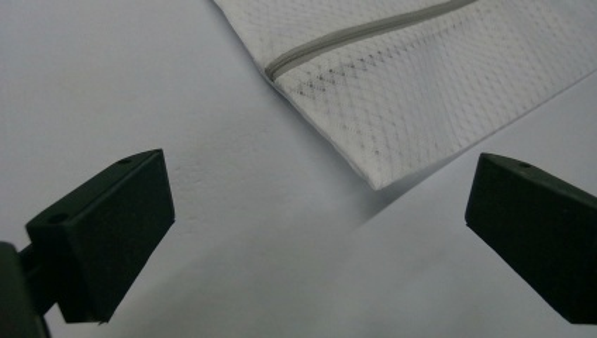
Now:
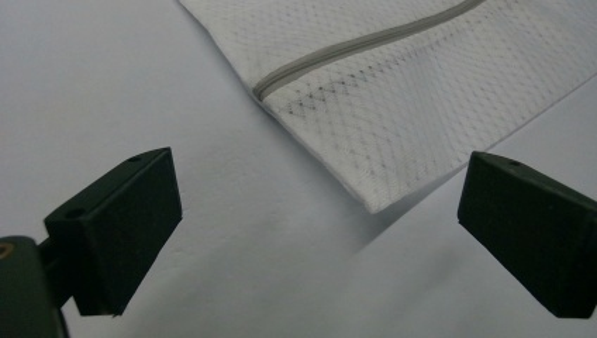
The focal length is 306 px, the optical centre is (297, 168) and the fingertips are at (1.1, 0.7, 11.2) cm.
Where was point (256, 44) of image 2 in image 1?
[269, 25]
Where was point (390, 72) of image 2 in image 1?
[399, 58]
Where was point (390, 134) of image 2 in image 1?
[395, 117]
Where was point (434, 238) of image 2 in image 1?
[432, 217]
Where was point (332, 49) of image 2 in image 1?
[343, 34]
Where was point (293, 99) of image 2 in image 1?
[304, 80]
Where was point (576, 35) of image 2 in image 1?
[584, 28]
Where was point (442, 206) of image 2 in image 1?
[441, 187]
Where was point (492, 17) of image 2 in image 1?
[502, 7]
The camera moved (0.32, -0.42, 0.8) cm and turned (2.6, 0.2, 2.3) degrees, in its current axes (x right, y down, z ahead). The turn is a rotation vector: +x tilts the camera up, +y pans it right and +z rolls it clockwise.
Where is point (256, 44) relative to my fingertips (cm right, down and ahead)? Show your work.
Same point in image 1: (269, 25)
Lens distortion: small
With the camera's turn undone = (269, 25) rotated by (-2.6, -0.2, -2.3) degrees = (263, 43)
Shift in x = 263 - 256 = 7 px, too small to triangulate
Depth ~ 19.1 cm
Right of the camera = (x - centre x) * depth / focal length = (256 - 297) * 19.1 / 306 = -2.6 cm
Down from the camera = (y - centre y) * depth / focal length = (44 - 168) * 19.1 / 306 = -7.7 cm
From the fingertips = (right, down, depth) - fingertips = (-2.6, -7.7, 19.1) - (1.1, 0.7, 11.2) = (-3.7, -8.4, 7.9) cm
Is that point where the fingertips would close? no
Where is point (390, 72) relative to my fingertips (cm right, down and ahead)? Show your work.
Same point in image 1: (399, 58)
Lens distortion: small
With the camera's turn undone = (399, 58) rotated by (-2.6, -0.2, -2.3) degrees = (392, 70)
Shift in x = 392 - 390 = 2 px, too small to triangulate
Depth ~ 17.6 cm
Right of the camera = (x - centre x) * depth / focal length = (390 - 297) * 17.6 / 306 = 5.3 cm
Down from the camera = (y - centre y) * depth / focal length = (72 - 168) * 17.6 / 306 = -5.5 cm
From the fingertips = (right, down, depth) - fingertips = (5.3, -5.5, 17.6) - (1.1, 0.7, 11.2) = (4.2, -6.2, 6.4) cm
Is that point where the fingertips would close? no
